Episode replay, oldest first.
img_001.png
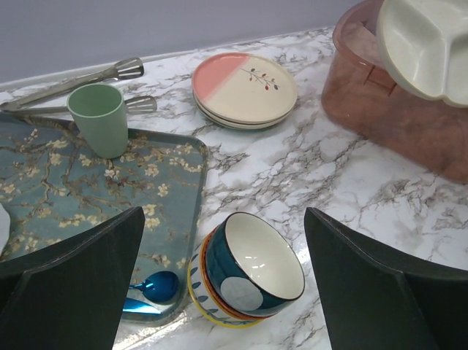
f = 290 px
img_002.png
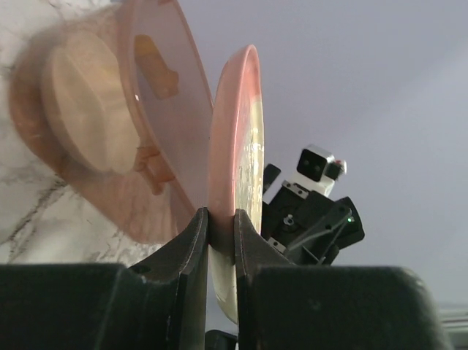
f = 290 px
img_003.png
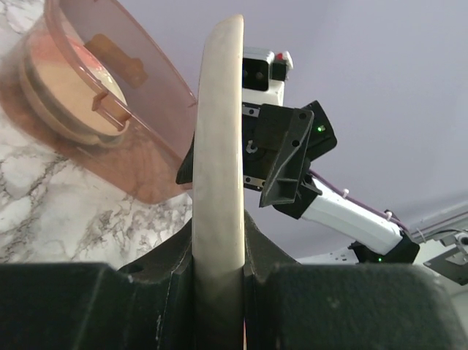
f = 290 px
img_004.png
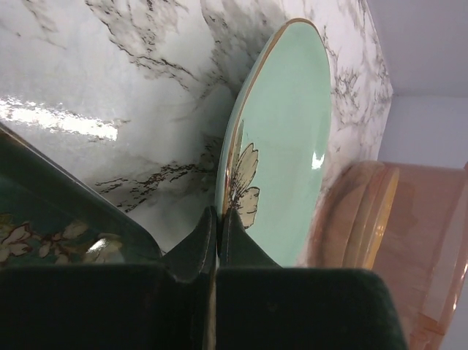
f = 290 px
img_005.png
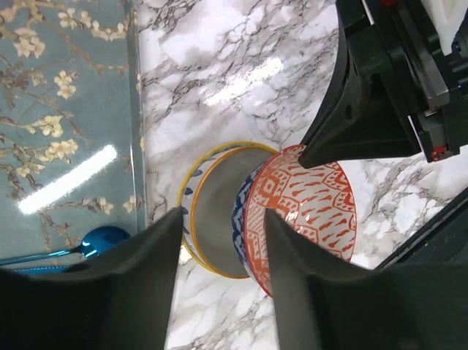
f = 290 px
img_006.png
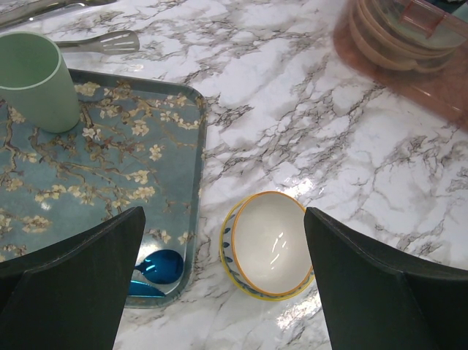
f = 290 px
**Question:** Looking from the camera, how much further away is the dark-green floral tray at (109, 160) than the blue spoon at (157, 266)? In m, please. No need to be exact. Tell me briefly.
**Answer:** 0.05 m.

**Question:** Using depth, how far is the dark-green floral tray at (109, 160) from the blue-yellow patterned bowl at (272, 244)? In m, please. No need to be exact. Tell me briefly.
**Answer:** Roughly 0.24 m.

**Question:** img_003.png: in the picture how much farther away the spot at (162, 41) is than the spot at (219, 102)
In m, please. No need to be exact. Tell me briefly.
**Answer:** 0.63 m behind.

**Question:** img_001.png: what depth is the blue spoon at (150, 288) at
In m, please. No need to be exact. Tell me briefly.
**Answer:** Somewhere near 0.36 m.

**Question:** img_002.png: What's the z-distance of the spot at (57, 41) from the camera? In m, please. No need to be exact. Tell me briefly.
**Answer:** 0.34 m or so.

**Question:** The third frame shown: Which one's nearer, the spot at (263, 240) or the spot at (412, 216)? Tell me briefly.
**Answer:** I'd say the spot at (263, 240).

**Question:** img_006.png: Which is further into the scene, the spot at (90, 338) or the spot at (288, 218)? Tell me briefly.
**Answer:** It would be the spot at (288, 218).

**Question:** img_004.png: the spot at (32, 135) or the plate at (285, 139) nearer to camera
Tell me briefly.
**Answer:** The nearer one is the spot at (32, 135).

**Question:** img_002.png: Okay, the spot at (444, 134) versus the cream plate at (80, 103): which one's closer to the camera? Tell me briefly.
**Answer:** It looks like the cream plate at (80, 103) is nearer.

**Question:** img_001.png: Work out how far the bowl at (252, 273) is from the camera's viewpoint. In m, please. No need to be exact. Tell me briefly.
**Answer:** Its depth is about 0.27 m.

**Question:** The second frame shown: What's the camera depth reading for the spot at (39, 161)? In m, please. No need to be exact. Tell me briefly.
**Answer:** 0.33 m.

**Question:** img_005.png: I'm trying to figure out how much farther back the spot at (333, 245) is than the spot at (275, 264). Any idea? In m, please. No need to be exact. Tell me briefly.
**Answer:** 0.13 m behind.

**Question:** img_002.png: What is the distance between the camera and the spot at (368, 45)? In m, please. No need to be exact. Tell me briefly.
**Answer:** Estimated at 0.59 m.

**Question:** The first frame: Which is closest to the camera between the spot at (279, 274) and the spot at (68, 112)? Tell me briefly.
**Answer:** Pretty sure it's the spot at (279, 274).

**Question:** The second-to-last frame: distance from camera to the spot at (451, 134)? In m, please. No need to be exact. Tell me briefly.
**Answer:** That's 0.14 m.

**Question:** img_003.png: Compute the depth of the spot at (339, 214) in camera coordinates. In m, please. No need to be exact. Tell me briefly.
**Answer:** 0.45 m from the camera.

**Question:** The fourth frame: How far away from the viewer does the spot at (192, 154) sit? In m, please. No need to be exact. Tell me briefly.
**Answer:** The depth is 0.17 m.

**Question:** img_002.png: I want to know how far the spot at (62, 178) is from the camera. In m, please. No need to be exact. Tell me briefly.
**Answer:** The depth is 0.37 m.

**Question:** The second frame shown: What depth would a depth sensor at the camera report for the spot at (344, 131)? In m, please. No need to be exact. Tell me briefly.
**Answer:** 0.66 m, roughly.

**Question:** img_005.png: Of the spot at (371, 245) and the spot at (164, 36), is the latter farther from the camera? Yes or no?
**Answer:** no

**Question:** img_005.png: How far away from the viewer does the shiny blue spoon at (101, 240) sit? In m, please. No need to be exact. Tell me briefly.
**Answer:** Looks like 0.25 m.

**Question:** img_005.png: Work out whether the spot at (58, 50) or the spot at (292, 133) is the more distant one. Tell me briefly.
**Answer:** I'd go with the spot at (292, 133).

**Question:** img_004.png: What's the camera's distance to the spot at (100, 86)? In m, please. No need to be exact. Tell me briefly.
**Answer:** It's 0.11 m away.

